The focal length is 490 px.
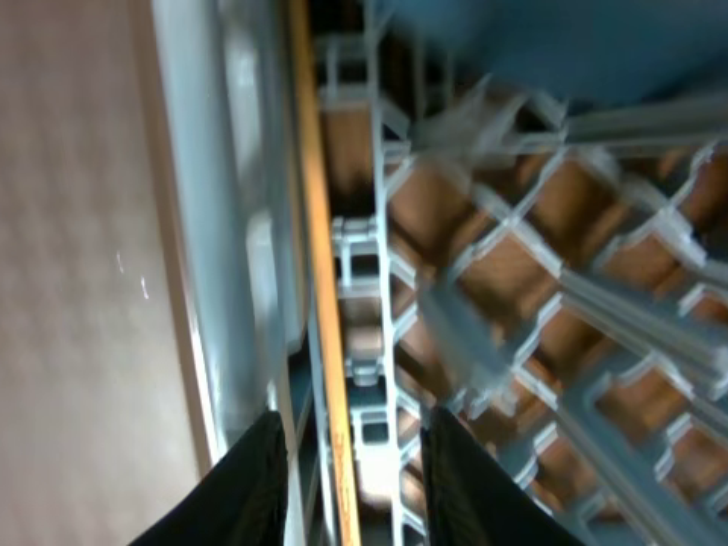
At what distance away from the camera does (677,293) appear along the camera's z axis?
192mm

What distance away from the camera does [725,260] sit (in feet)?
0.589

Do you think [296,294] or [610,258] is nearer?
[296,294]

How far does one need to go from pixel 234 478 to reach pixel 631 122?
134mm

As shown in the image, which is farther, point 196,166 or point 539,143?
point 539,143

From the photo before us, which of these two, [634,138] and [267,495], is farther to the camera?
[634,138]

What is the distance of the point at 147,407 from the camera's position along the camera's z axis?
202 millimetres

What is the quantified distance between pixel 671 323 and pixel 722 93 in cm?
5.5

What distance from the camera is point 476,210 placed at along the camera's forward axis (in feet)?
0.624

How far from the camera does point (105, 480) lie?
0.209 meters

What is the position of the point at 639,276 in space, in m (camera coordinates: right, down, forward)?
(0.109, 0.001, 0.198)

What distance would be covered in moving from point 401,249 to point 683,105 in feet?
0.322

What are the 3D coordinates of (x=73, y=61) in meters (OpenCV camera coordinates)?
(-0.104, -0.076, 0.170)

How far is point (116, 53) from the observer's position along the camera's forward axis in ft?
0.558

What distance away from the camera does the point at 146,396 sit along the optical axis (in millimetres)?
201

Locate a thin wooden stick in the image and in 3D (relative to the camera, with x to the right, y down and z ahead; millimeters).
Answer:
(316, 273), at (-17, 0, 172)

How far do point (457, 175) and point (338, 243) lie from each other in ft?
0.157

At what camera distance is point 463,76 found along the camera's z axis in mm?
167
